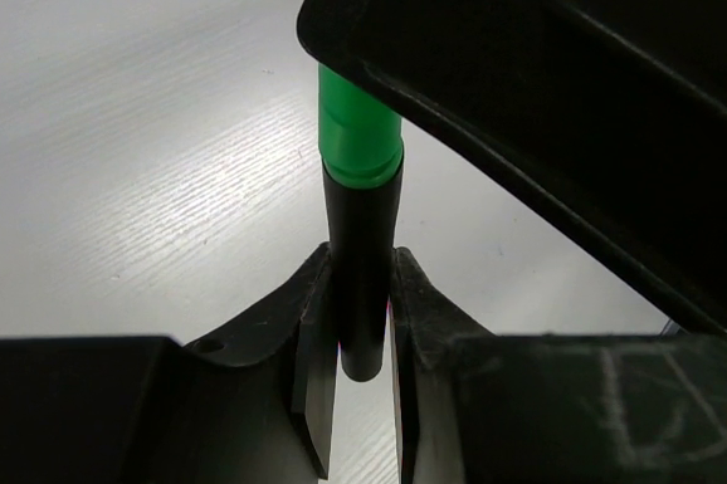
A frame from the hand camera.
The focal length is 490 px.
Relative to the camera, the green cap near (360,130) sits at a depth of 8 centimetres.
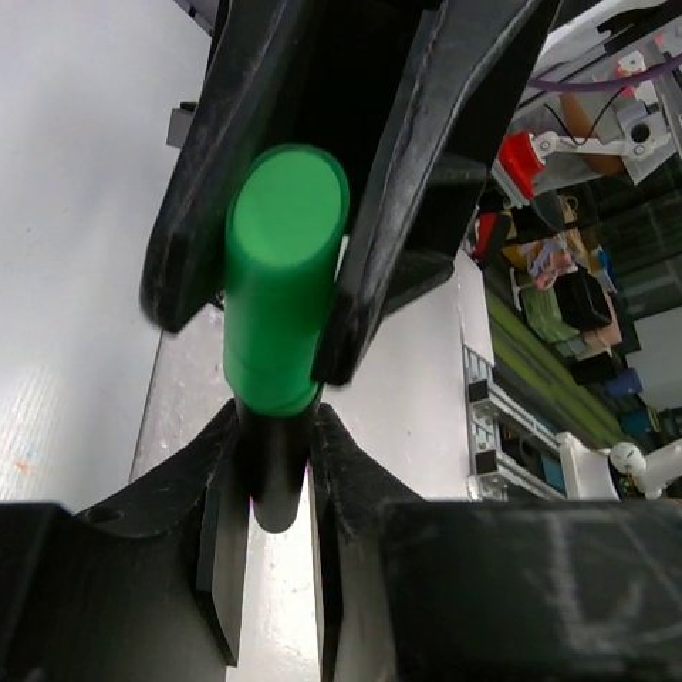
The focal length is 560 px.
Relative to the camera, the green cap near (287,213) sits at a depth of 7 centimetres.
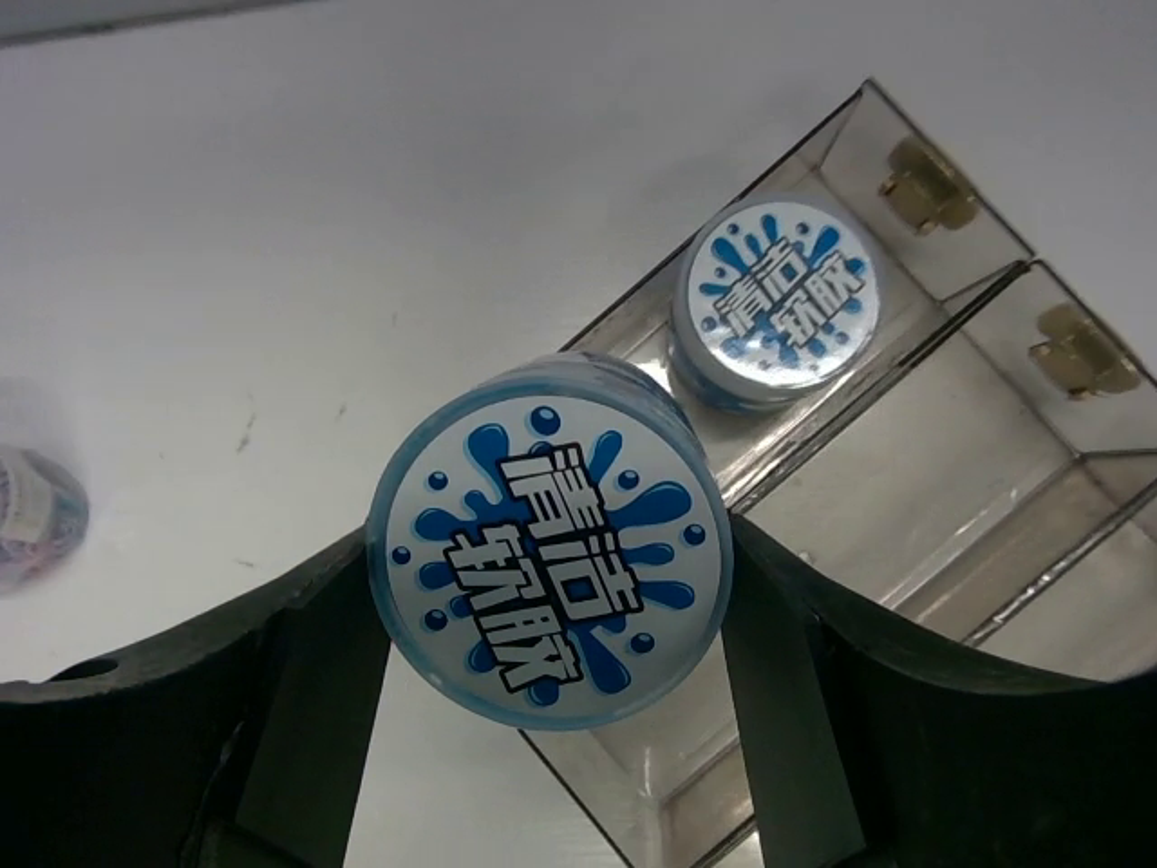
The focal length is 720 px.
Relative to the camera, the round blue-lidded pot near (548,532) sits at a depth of 12 centimetres.
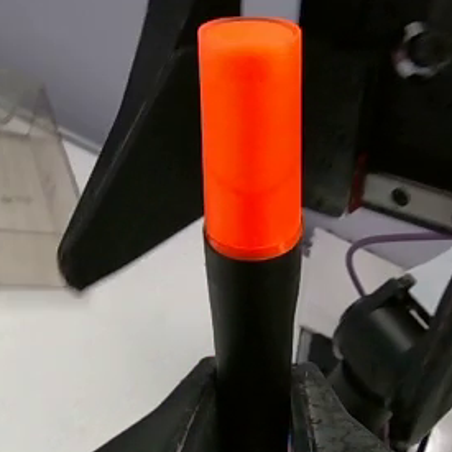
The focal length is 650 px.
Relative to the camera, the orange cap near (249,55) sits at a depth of 9 centimetres.
